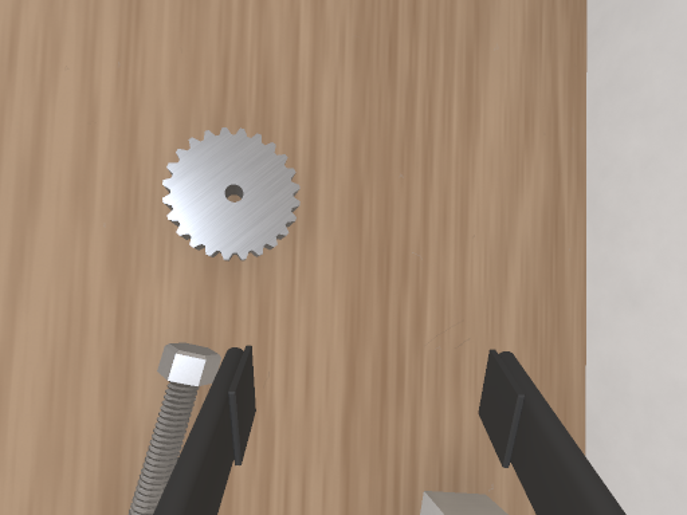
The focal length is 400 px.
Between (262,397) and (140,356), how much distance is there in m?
0.052

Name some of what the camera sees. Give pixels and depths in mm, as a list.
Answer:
- gear (232, 173): 151 mm
- bolt (173, 419): 150 mm

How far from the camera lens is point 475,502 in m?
0.187

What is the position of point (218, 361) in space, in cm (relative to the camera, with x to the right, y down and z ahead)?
(-4.9, 4.1, 15.7)

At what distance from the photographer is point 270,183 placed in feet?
0.508

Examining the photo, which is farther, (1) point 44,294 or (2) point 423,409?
(2) point 423,409

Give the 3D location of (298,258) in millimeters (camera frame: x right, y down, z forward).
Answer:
(-20, 0, 178)

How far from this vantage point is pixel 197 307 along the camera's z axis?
16.7cm

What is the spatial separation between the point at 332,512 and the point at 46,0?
0.787 feet

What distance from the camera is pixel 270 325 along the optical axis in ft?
0.571

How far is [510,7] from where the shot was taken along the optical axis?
0.211 m

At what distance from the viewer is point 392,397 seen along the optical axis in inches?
7.36

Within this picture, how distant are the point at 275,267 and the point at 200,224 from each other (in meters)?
0.039

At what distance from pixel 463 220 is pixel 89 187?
164 millimetres

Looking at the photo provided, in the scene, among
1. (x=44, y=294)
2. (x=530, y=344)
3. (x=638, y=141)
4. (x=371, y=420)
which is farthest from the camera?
(x=638, y=141)

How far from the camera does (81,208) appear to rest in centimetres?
15.7

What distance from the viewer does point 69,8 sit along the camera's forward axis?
158 mm

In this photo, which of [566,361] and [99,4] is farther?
[566,361]
